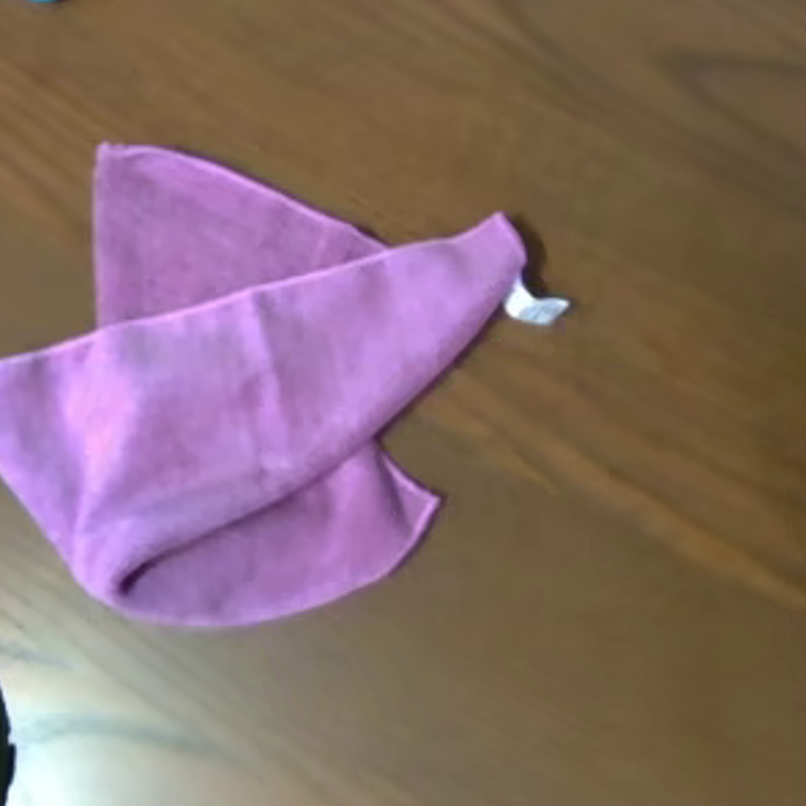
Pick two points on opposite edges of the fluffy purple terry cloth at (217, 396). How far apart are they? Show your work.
Actual size: about 22.1 cm
Edges: (137, 617), (288, 201)
Size in the image = sqrt((288 - 137)^2 + (617 - 201)^2) = 443 px
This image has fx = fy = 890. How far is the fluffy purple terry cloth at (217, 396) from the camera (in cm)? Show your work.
Depth = focal length * actual size / size in the image = 890 * 22.1 / 443 = 44.4 cm
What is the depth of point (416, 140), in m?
0.476
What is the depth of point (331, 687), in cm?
40.7
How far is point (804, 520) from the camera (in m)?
0.426
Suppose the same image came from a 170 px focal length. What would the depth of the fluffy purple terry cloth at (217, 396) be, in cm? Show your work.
Depth = focal length * actual size / size in the image = 170 * 22.1 / 443 = 8.5 cm
